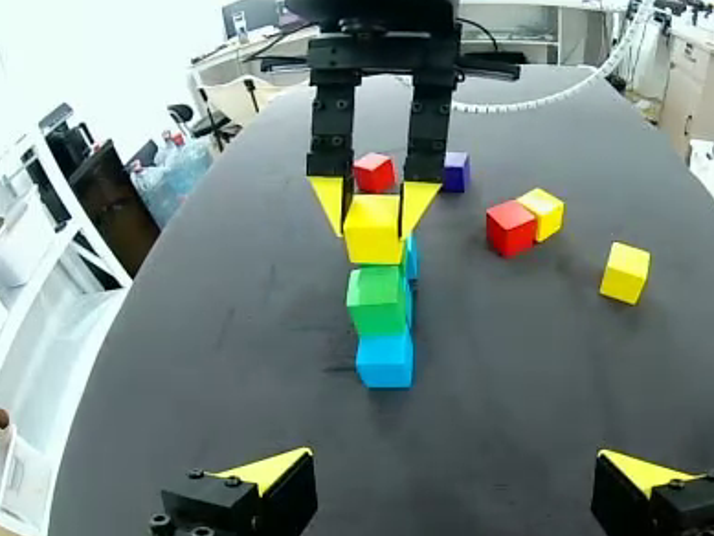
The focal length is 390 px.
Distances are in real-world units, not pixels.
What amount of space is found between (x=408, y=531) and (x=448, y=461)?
4.8cm

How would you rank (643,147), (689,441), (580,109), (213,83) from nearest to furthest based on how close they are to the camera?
(689,441) < (643,147) < (580,109) < (213,83)

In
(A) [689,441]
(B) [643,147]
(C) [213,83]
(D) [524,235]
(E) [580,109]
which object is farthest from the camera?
(C) [213,83]

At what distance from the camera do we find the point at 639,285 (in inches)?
8.69

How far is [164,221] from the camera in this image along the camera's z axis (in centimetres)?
193.9

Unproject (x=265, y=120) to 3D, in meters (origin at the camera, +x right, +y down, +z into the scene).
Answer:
(-0.187, -0.282, 0.694)

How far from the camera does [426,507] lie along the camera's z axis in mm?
182

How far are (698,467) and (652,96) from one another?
8.398ft

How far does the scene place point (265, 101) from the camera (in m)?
1.825

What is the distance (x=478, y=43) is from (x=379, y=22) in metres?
2.707

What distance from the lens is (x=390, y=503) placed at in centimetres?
18.9

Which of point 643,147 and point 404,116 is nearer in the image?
point 643,147

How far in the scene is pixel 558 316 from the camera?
24.6cm

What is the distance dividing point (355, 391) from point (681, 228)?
0.335 meters

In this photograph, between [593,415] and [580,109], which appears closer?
[593,415]

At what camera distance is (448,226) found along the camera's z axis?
343 mm

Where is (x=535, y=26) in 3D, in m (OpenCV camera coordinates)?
(1.141, -1.821, 2.205)

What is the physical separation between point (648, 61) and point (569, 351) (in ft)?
8.428

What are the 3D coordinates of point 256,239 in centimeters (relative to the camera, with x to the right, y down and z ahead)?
(-10.9, -3.2, 40.5)

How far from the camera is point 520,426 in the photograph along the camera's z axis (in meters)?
0.200

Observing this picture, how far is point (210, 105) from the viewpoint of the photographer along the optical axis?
1.965 metres

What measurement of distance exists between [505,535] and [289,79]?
11.459ft

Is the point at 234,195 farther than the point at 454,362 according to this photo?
Yes
